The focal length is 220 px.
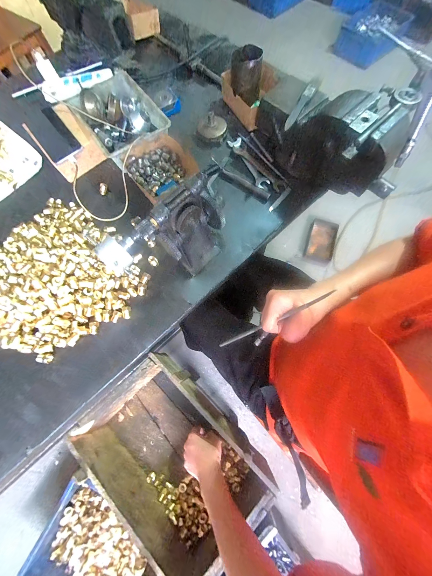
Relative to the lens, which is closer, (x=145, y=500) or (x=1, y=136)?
(x=145, y=500)

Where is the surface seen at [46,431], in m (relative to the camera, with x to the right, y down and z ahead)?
(-0.303, 0.256, 0.397)

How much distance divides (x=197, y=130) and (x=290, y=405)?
2.141 ft

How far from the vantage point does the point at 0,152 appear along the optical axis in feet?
1.96

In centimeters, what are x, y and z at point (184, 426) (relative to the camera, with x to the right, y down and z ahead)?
(-7.9, 34.8, 55.9)

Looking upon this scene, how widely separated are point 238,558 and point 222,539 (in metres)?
0.03

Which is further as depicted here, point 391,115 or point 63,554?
point 63,554

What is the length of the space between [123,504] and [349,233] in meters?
1.48

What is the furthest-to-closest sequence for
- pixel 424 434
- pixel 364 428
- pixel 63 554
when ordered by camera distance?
pixel 63 554, pixel 364 428, pixel 424 434

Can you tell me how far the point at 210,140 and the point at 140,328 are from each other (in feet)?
1.62

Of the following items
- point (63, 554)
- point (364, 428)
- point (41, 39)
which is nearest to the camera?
point (364, 428)

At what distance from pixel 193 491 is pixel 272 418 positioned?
26.0cm

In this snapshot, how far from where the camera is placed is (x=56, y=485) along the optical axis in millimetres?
856

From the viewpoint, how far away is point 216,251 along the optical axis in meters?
0.49

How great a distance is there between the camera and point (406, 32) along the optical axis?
1.62 meters

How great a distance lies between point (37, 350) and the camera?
423 mm

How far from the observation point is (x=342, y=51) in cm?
158.9

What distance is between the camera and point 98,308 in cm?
44.6

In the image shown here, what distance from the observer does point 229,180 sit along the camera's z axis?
0.53 metres

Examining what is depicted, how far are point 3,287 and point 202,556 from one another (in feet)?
2.13

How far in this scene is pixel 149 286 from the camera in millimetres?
472

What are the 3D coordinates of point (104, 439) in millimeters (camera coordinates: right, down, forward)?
(-263, 356, 523)
